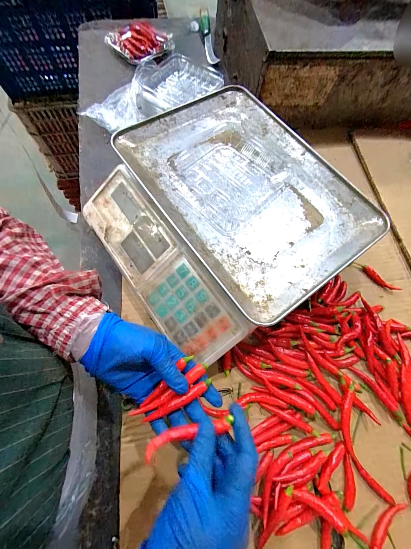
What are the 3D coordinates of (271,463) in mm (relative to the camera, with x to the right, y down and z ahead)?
(80, 229, 285)

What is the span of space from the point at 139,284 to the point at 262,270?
175mm

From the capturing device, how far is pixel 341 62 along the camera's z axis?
38.0cm

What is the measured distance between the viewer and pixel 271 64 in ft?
1.200

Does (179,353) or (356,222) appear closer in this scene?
(179,353)

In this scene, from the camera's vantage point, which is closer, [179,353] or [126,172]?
[179,353]

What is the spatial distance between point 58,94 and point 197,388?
1107mm

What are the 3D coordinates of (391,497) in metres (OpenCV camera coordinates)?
(0.222, 0.266, 0.282)

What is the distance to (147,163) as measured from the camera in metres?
0.330

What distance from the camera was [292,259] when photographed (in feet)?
0.952

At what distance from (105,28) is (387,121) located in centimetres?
74.9

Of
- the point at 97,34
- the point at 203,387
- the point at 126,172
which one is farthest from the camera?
the point at 97,34

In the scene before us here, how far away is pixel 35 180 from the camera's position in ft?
6.298

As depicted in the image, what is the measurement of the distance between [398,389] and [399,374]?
0.020m

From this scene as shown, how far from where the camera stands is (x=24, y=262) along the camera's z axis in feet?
0.774

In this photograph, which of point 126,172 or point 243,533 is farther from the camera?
point 126,172

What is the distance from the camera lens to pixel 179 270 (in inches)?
12.48

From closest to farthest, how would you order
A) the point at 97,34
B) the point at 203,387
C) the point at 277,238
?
the point at 203,387, the point at 277,238, the point at 97,34

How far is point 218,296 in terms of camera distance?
0.291 m

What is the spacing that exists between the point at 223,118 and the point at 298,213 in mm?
202

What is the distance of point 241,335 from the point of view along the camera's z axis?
28.2 cm

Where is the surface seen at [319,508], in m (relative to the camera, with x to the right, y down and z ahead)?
(0.126, 0.259, 0.261)

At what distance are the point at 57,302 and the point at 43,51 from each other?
962 mm
